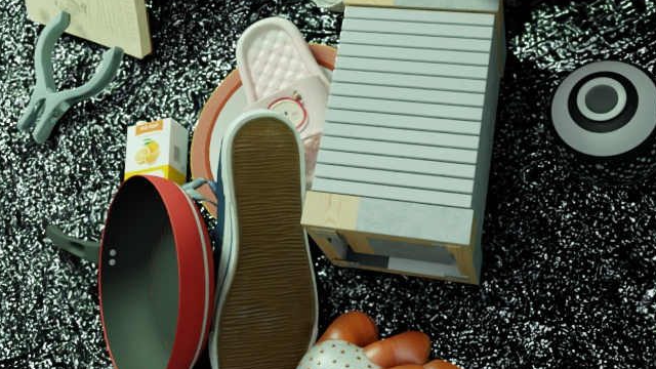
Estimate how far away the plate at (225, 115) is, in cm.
103.1
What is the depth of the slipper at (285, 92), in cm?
100.2
